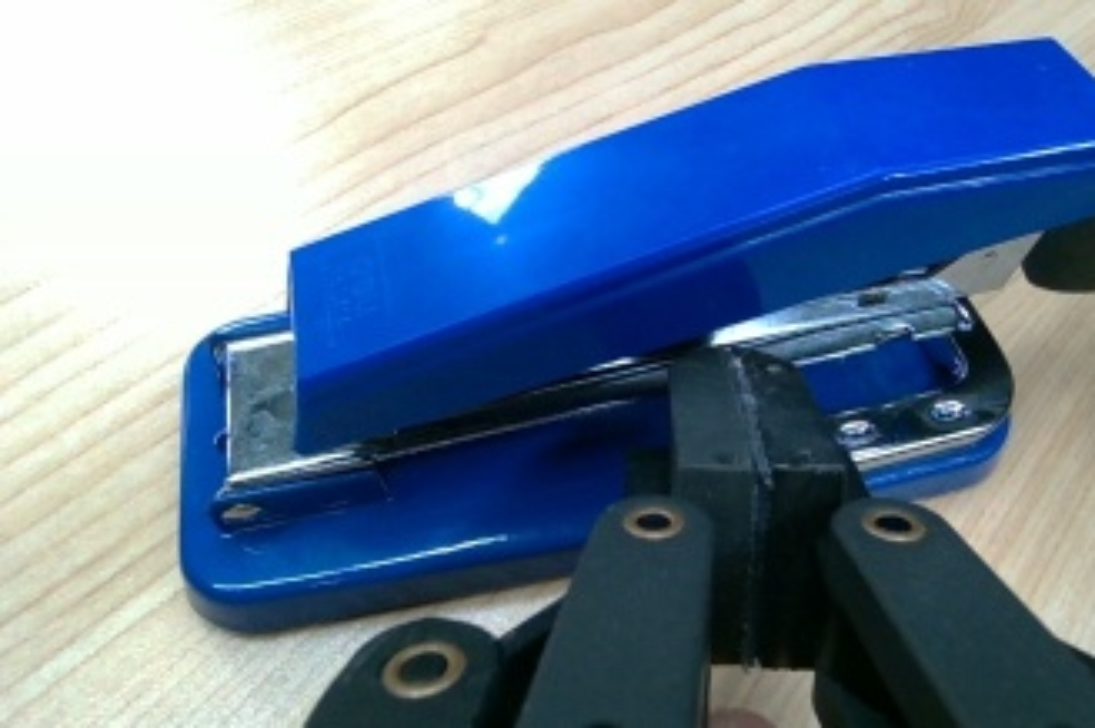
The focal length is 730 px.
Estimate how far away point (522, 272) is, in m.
0.085
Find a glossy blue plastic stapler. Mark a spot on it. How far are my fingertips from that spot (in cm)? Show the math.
Where the fingertips would meet: at (719, 414), depth: about 11.2 cm
Glossy blue plastic stapler: at (422, 415), depth: about 9.0 cm
Forward = object depth - fingertip depth = 9.0 - 11.2 = -2.2 cm
Right of the fingertips: about -3.9 cm
Down from the fingertips: about 0.0 cm
Straight-line distance = sqrt(forward^2 + right^2 + down^2) = sqrt((-2.2)^2 + (-3.9)^2 + 0.0^2) = 4.5 cm
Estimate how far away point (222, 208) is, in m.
0.142
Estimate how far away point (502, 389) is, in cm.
9.0
